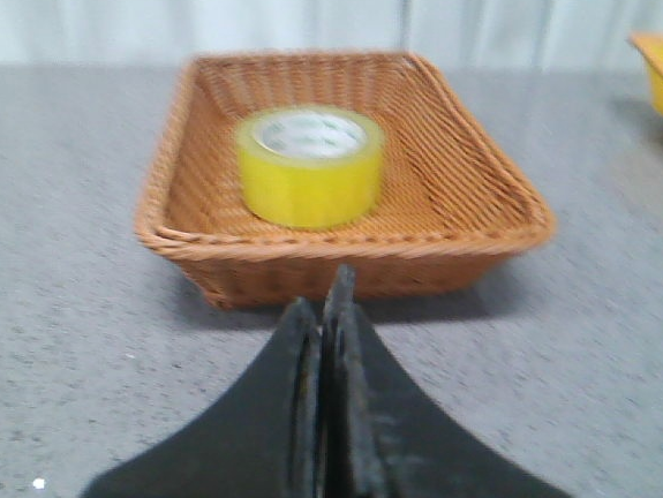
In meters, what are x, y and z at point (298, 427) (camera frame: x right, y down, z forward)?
(-0.004, 0.023, 0.075)

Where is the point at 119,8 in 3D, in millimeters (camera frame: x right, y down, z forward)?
(-263, -298, 689)

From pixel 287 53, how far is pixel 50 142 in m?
0.25

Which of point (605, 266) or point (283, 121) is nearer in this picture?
point (605, 266)

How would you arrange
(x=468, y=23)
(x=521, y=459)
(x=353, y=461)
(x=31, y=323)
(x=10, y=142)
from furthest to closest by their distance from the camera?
(x=468, y=23), (x=10, y=142), (x=31, y=323), (x=521, y=459), (x=353, y=461)

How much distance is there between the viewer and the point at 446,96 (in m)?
0.49

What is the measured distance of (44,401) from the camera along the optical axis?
0.29 m

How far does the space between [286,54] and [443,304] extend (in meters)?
0.33

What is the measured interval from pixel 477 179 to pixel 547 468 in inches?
7.90

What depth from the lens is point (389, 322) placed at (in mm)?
351

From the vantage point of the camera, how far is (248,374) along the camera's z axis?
3.46 inches

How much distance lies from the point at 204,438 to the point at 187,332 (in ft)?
0.92

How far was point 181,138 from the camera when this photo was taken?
421 millimetres

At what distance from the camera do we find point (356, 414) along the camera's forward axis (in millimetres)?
75

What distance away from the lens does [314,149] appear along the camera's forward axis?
1.502ft

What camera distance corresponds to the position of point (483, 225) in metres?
0.38

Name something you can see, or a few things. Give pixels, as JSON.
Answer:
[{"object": "brown basket", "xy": [467, 224]}]

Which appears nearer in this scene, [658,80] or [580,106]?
[658,80]
